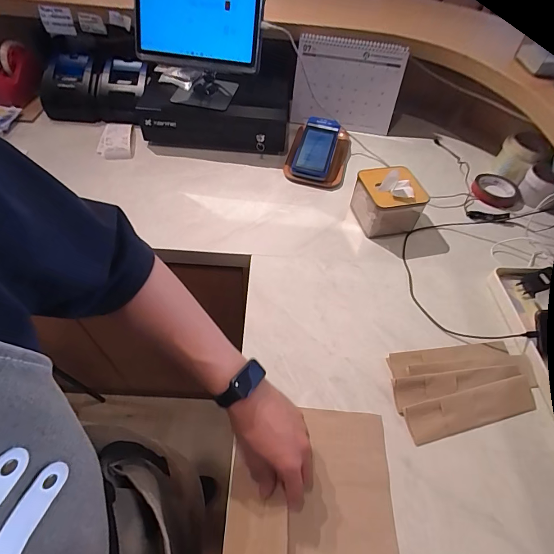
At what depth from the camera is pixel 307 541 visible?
404mm

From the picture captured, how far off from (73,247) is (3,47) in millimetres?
927

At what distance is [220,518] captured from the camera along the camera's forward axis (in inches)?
46.38

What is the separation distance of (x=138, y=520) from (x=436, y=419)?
1.285 ft

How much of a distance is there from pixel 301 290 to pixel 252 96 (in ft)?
1.775

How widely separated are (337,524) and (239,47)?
80.6 centimetres

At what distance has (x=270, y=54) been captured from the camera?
32.61 inches

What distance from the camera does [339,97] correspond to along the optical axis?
91.6 centimetres

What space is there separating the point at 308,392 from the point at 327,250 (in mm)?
280

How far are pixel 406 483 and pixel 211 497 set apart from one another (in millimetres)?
907

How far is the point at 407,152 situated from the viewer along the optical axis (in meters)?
0.887

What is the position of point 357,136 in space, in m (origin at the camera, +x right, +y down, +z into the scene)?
(0.215, -0.375, 0.929)

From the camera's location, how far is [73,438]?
0.230m

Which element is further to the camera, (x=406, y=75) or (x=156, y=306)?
(x=406, y=75)

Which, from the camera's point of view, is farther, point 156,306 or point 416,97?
point 416,97

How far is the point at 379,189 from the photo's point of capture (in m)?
0.671

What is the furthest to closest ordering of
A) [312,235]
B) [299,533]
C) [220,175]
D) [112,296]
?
1. [220,175]
2. [312,235]
3. [299,533]
4. [112,296]

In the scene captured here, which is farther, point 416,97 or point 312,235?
point 416,97

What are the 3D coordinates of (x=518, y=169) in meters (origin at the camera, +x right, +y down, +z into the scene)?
(0.562, -0.251, 0.810)

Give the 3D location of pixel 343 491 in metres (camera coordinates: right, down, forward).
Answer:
(0.084, 0.270, 0.439)

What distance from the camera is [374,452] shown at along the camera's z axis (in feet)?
1.531

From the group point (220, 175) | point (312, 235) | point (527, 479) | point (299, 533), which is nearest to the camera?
point (299, 533)

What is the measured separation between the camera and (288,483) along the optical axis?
374 millimetres
